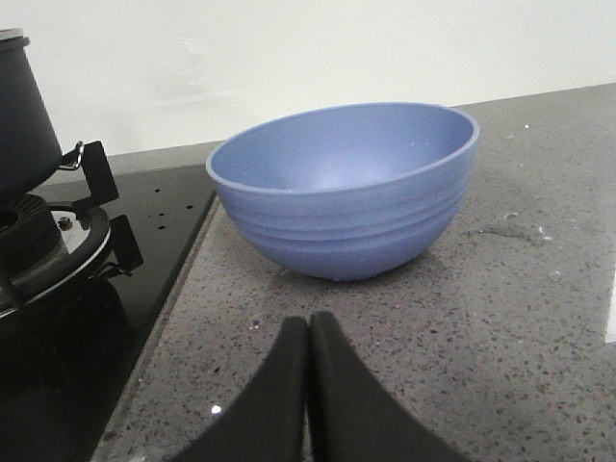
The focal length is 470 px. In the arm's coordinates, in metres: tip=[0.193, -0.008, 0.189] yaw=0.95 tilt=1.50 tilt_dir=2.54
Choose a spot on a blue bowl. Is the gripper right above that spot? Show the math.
Blue bowl: pixel (346, 189)
Going straight down, the gripper lands: below the picture
Offset right in the picture ≈ 0.017 m
Offset up in the picture ≈ 0.097 m
Picture right, in the arm's axes = (cos(yaw), sin(yaw)) = (cos(0.95), sin(0.95)) = (0.582, 0.813)
Picture up, in the arm's axes = (-sin(yaw), cos(yaw)) = (-0.813, 0.582)
Move = offset right · picture right + offset up · picture up = 0.017 · (0.582, 0.813) + 0.097 · (-0.813, 0.582) = (-0.069, 0.070) m
Target = tip + move = (0.193, -0.008) + (-0.069, 0.070) = (0.124, 0.062) m
Distance to move = √((-0.069)² + 0.070²) = 0.098 m
Lined up (within 0.02 m)? 0.098 ≥ 0.02, so no
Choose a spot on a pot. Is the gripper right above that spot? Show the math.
Pot: pixel (22, 120)
Going straight down, the gripper lands: below the picture
Offset right in the picture ≈ -0.162 m
Offset up in the picture ≈ 0.188 m
Picture right, in the arm's axes = (cos(yaw), sin(yaw)) = (cos(0.95), sin(0.95)) = (0.582, 0.813)
Picture up, in the arm's axes = (-sin(yaw), cos(yaw)) = (-0.813, 0.582)
Move = offset right · picture right + offset up · picture up = -0.162 · (0.582, 0.813) + 0.188 · (-0.813, 0.582) = (-0.247, -0.022) m
Target = tip + move = (0.193, -0.008) + (-0.247, -0.022) = (-0.054, -0.030) m
Distance to move = √((-0.247)² + (-0.022)²) = 0.248 m
Lined up (within 0.02 m)? 0.248 ≥ 0.02, so no
